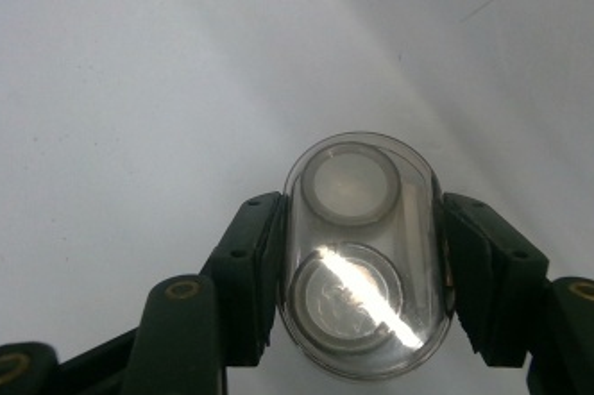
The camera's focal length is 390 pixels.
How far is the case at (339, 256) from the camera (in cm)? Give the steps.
True span ≈ 3.4 cm
Edges: (285, 256), (441, 256)
Span in the image = 441 − 285 = 156 px
Distance = focal length × true span ÷ span in the image = 390 × 3.4 ÷ 156 = 8.5 cm
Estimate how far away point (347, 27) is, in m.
0.15
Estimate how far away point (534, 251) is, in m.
0.07
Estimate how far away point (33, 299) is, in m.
0.14
